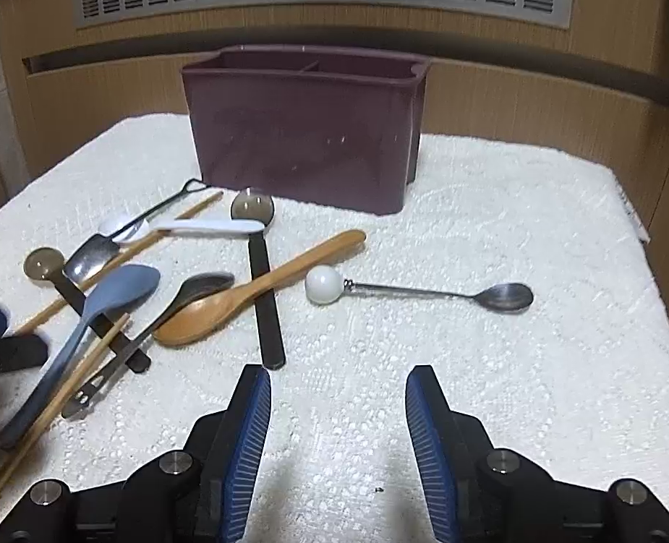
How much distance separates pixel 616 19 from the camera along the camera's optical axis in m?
0.316

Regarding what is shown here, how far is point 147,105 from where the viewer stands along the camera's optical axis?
1.681 ft

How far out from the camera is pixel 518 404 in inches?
7.84

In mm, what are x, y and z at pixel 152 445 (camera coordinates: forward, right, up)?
(183, -84, -81)

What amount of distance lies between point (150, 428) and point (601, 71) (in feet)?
1.583

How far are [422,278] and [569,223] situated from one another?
14.5cm

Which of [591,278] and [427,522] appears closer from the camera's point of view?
[427,522]

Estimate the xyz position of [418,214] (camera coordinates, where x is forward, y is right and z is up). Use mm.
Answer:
(330, 63, 43)

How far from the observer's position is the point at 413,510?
16.1 centimetres

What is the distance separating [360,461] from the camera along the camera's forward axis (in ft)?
0.591

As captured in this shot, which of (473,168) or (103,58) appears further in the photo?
(103,58)

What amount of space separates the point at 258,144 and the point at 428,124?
20.3cm

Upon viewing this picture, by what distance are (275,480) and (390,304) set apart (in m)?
0.123

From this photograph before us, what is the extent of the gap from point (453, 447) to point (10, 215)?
17.22 inches

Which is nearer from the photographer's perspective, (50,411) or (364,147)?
(50,411)

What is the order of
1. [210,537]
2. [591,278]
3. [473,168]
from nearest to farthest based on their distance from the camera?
1. [210,537]
2. [591,278]
3. [473,168]

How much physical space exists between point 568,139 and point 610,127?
0.050 meters

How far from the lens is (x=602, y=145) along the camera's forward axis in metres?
0.398

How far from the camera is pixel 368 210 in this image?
0.330 metres

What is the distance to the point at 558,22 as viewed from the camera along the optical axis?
0.338 meters

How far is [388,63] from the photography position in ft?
1.060

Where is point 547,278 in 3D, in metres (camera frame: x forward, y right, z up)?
(0.269, 0.139, -0.005)

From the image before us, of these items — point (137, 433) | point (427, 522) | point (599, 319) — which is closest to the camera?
point (427, 522)
